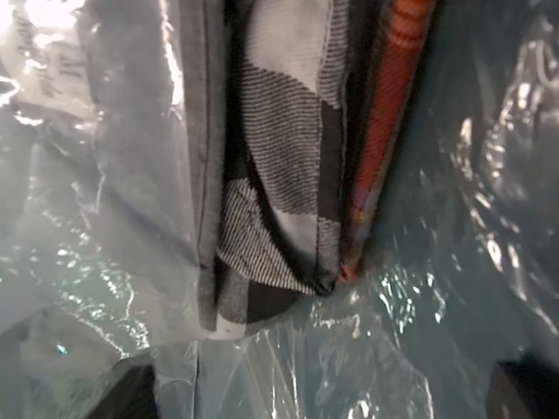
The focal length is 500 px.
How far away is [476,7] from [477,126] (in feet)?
0.062

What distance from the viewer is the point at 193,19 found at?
96 mm

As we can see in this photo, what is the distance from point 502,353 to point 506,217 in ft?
0.086

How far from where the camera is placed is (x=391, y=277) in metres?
0.127

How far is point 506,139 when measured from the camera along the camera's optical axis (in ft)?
0.256

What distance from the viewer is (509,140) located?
0.078 m

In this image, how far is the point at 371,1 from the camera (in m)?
0.082

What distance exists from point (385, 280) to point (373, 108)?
5.0cm

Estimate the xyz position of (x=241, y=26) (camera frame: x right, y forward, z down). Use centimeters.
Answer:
(-0.7, 9.6, -3.4)

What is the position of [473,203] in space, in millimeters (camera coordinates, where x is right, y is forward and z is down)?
(36, 90, -1)

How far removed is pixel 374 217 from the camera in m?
0.125

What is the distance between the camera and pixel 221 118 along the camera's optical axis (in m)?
0.113

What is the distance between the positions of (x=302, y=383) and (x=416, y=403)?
9.1 cm

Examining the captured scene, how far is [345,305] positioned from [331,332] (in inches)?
0.77

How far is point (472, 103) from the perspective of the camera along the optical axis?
83 millimetres

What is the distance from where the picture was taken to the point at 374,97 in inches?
3.73

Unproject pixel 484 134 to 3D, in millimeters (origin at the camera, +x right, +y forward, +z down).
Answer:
(35, 82, -12)
